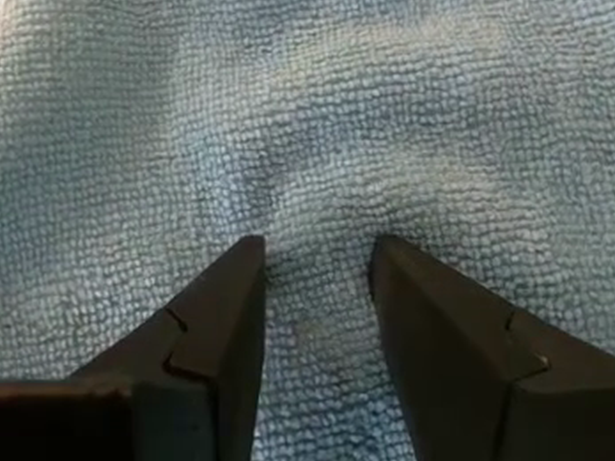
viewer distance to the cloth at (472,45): 11.0 centimeters
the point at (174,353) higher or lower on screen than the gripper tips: lower
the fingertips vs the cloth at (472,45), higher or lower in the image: lower
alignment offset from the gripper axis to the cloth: right: 2.7 centimeters, up: 3.9 centimeters
